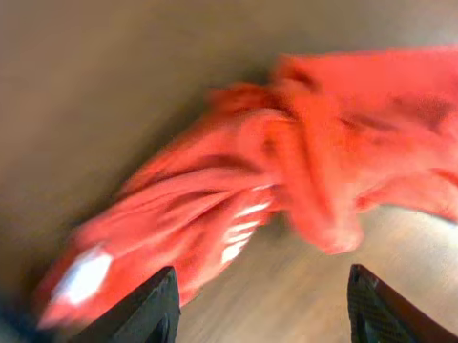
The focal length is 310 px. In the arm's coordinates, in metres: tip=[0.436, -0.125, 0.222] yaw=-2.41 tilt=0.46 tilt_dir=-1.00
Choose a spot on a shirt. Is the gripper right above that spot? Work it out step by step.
Shirt: pixel (342, 163)
Spot straight below the gripper: (248, 210)
Offset right in the image ≈ 0.081 m
Offset up in the image ≈ 0.041 m
Image right, in the arm's axes = (cos(yaw), sin(yaw)) = (cos(-2.41), sin(-2.41)) = (-0.744, -0.668)
Image up, in the arm's axes = (-sin(yaw), cos(yaw)) = (0.668, -0.744)
Move = offset right · image right + offset up · image up = 0.081 · (-0.744, -0.668) + 0.041 · (0.668, -0.744) = (-0.033, -0.085) m
New position = tip + move = (0.436, -0.125) + (-0.033, -0.085) = (0.403, -0.210) m
Distance to move = √((-0.033)² + (-0.085)²) = 0.091 m
Lined up (within 0.02 m)? 0.091 ≥ 0.02, so no
